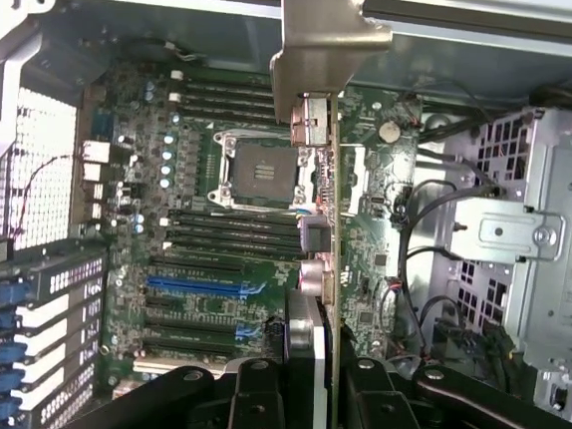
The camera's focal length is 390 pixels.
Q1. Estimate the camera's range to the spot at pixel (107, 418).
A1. 3.2 inches.

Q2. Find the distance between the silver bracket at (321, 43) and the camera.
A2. 3.7 inches.

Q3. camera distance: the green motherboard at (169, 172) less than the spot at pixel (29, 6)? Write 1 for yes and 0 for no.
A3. 0

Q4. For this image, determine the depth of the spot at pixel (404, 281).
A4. 14.7 inches.

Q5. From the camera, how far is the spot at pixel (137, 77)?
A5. 14.5 inches.

